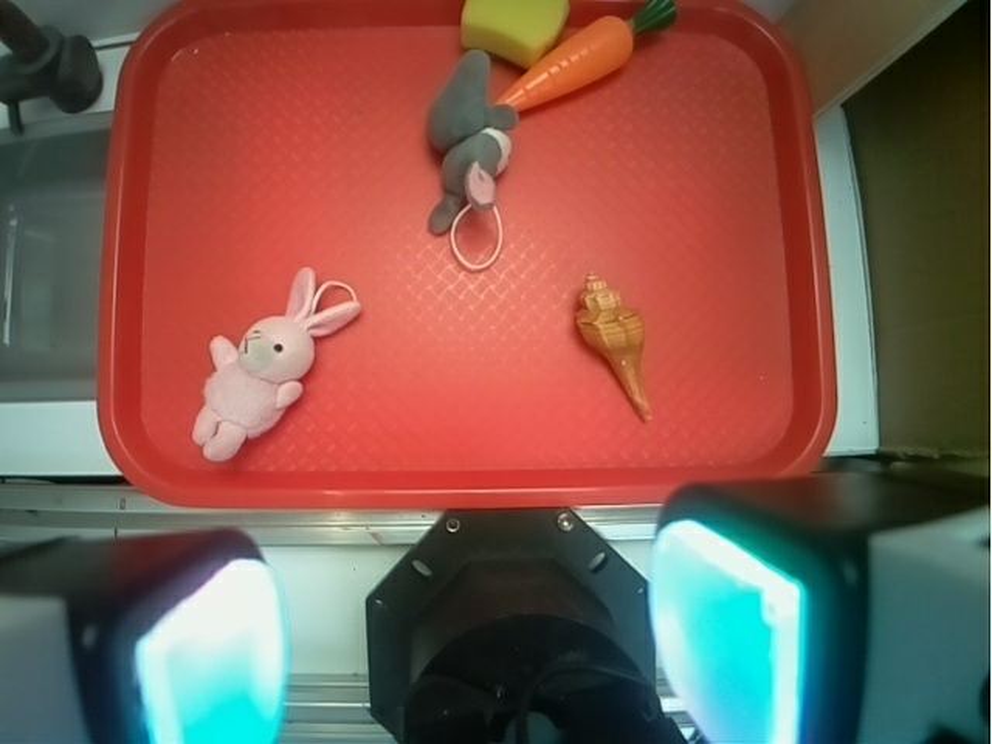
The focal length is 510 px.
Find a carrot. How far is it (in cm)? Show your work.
Position in the image: (575, 59)
Edge pixels: (575, 35), (602, 78)
Size in the image = √((602 − 575)² + (78 − 35)²) = 51 px
Physical size ≈ 2.7 cm
Depth = focal length × physical size / size in the image = 510 × 2.7 / 51 = 27.0 cm
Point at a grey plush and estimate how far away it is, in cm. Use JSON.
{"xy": [471, 138], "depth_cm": 24.7}
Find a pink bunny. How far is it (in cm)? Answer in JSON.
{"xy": [265, 366], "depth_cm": 25.2}
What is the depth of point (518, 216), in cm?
28.2
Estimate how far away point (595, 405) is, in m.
0.279
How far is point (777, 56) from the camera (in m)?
0.277
